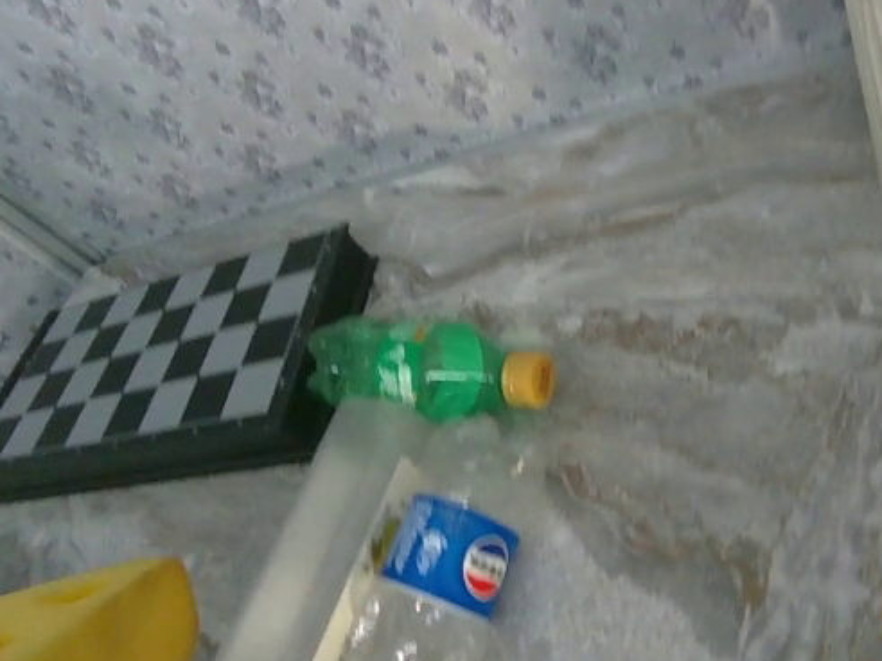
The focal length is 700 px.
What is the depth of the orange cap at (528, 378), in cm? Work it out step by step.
Real size ≈ 2.9 cm
Endpoints: (528, 352), (528, 406)
Apparent size = 406 − 352 = 54 px
Distance = focal length × real size / apparent size = 700 × 2.9 / 54 = 37.6 cm
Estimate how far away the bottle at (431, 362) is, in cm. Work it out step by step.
Real size ≈ 5.2 cm
Endpoints: (429, 417), (434, 324)
Apparent size = √((434 − 429)² + (417 − 324)²) = 93 px
Distance = focal length × real size / apparent size = 700 × 5.2 / 93 = 39.1 cm
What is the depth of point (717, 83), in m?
0.515
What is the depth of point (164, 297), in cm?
58.7
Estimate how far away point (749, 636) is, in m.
0.291
